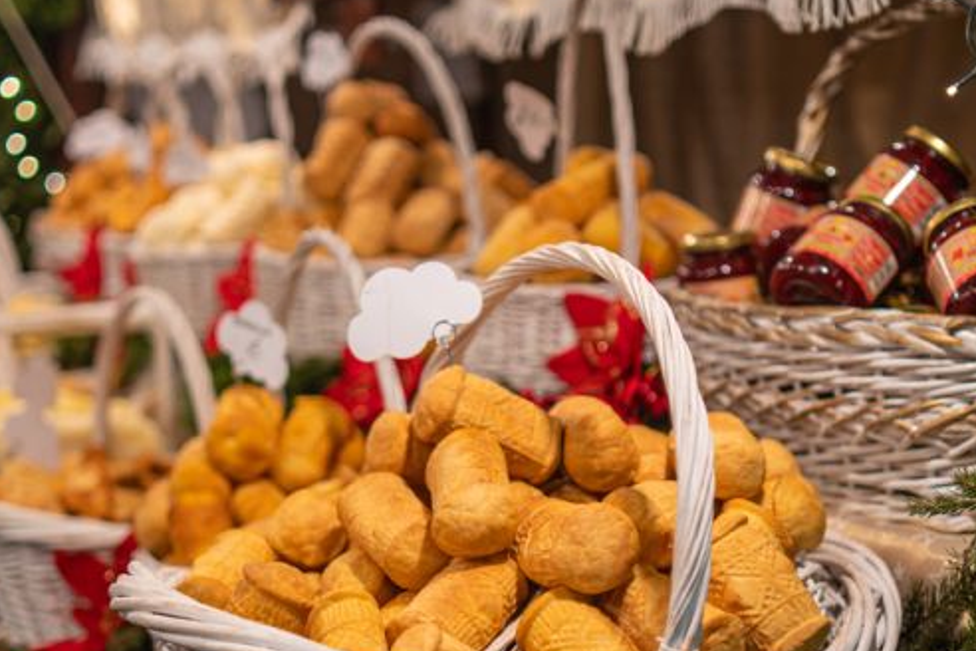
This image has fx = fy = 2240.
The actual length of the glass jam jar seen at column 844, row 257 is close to 0.11 m.
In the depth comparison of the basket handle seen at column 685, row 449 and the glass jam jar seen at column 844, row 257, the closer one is the basket handle.
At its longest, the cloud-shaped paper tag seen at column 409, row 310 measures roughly 0.09 m.
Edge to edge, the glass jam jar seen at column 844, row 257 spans 0.08 m.
